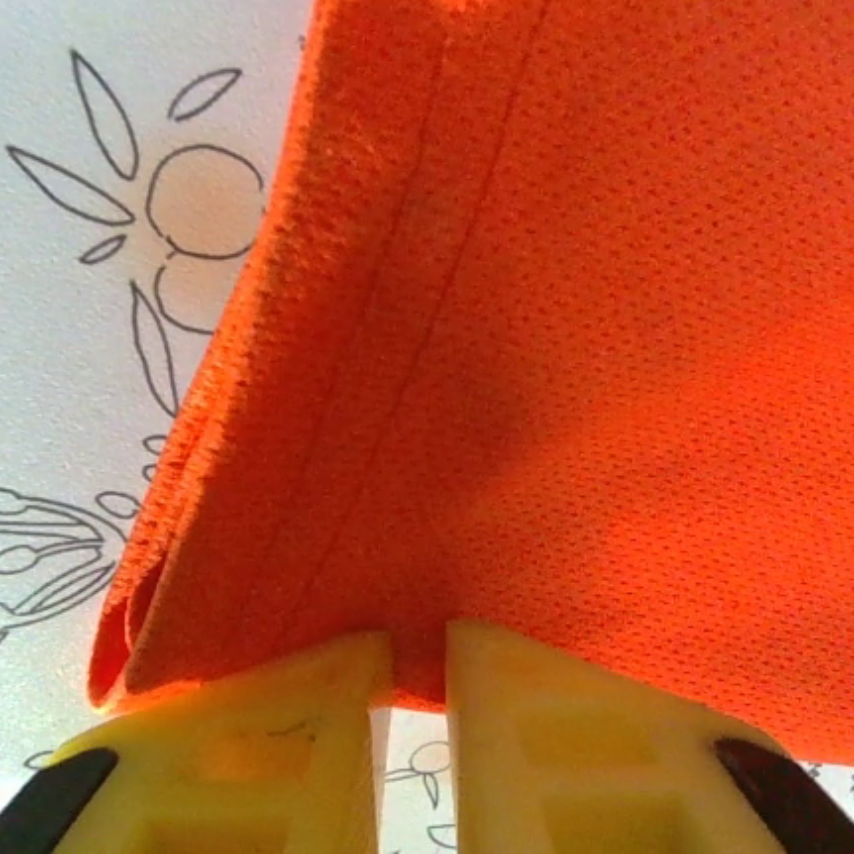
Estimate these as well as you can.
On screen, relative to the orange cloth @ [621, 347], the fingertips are lower.
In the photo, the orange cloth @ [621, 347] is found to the right of the gripper.
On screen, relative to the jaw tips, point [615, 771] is lower.
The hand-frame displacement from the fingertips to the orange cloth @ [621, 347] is 2.2 cm right, 3.9 cm up and 0.7 cm forward.
